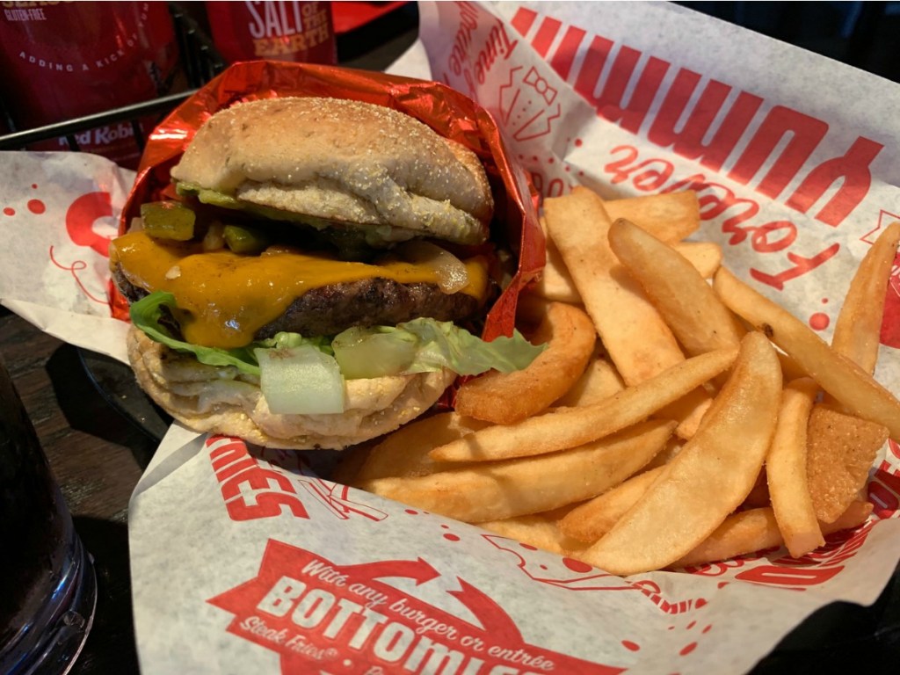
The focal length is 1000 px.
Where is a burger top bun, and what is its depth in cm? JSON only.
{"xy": [344, 167], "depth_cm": 31.9}
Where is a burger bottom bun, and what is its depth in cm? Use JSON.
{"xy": [252, 410], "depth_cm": 32.9}
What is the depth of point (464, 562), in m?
0.29
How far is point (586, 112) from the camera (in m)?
0.43
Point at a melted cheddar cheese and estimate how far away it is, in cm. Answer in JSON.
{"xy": [250, 283], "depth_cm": 31.3}
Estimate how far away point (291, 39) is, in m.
0.48
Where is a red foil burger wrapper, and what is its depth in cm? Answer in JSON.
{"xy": [368, 90], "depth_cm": 38.8}
